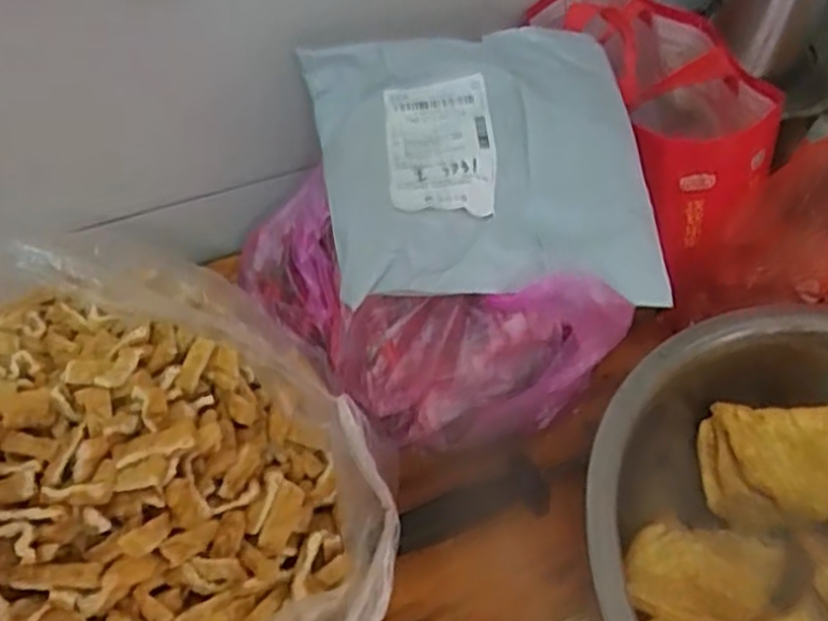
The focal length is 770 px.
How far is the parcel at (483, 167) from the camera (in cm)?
56.4
